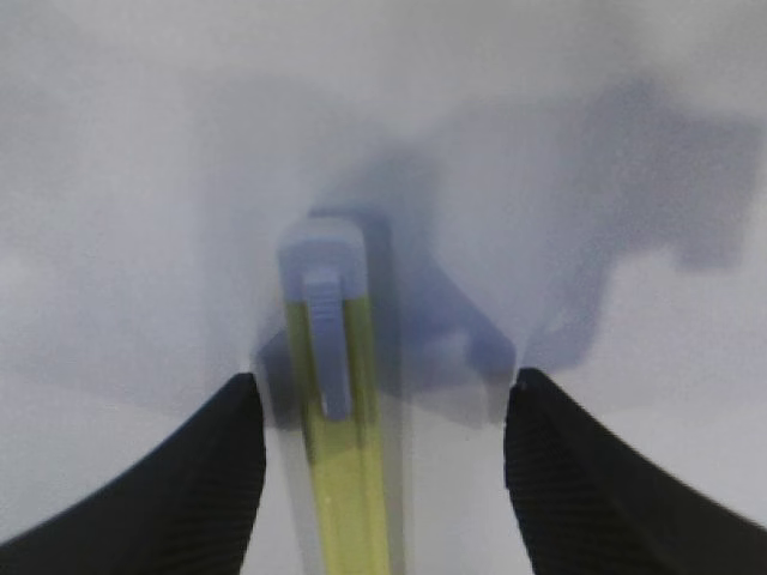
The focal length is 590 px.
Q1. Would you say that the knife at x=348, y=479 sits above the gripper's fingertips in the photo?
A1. no

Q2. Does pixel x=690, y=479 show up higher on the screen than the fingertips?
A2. no

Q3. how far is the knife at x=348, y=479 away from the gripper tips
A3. 2.0 cm

